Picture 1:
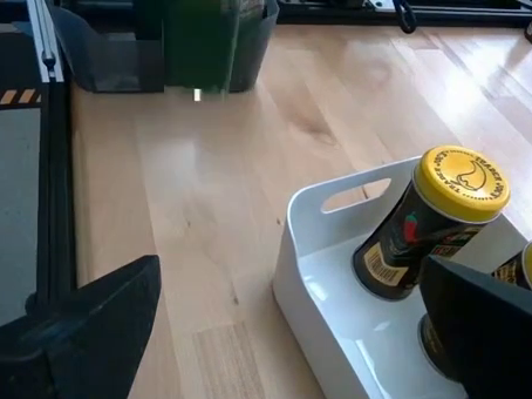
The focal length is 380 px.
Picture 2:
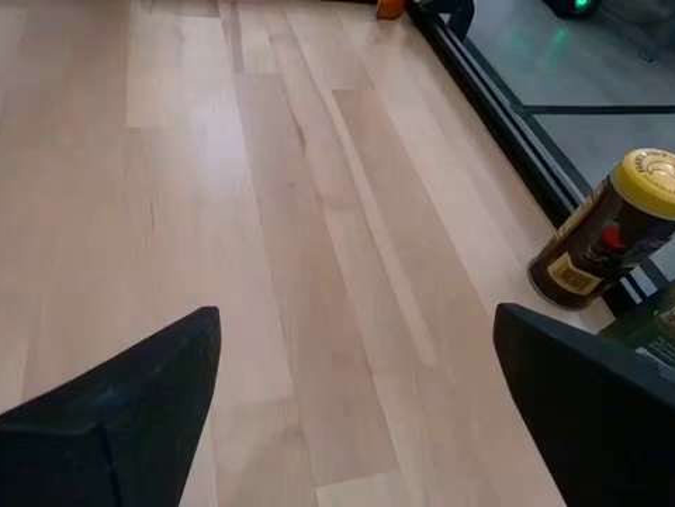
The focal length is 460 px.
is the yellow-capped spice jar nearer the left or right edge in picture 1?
right
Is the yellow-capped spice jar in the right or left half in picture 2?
right
